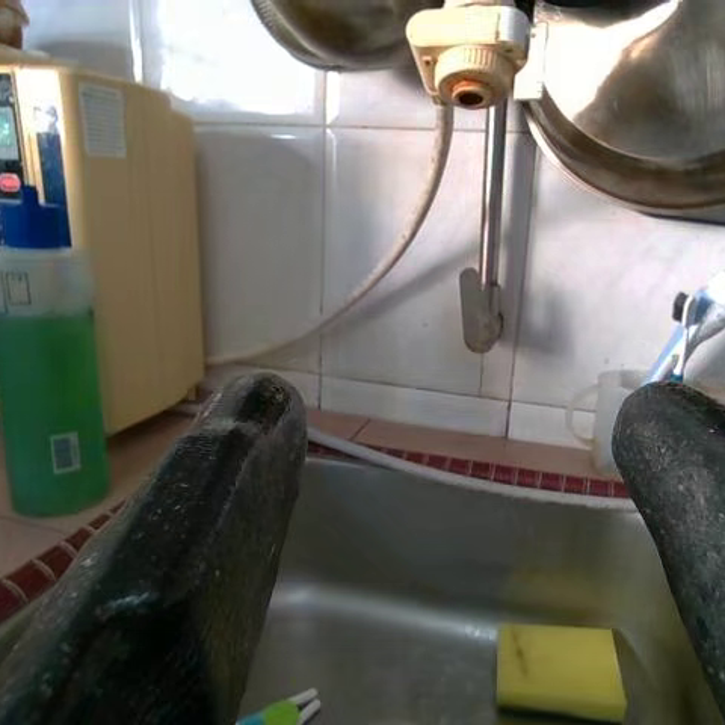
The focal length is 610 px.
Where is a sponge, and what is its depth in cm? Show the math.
Pixel: (559, 674)
Edges: (495, 669), (622, 677)
Size in the image = sqrt((622 - 495)^2 + (677 - 669)^2) = 127 px
Physical size ≈ 9.6 cm
Distance from the camera = focal length * physical size / size in the image = 610 * 9.6 / 127 = 46.1 cm
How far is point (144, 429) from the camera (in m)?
0.533
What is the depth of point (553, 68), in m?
0.443
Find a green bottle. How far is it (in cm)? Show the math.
Pixel: (40, 363)
Edges: (24, 186), (64, 513)
Size in the image = sqrt((64 - 24)^2 + (513 - 186)^2) = 329 px
Physical size ≈ 21.0 cm
Distance from the camera = focal length * physical size / size in the image = 610 * 21.0 / 329 = 38.9 cm
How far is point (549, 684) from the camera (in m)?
0.452
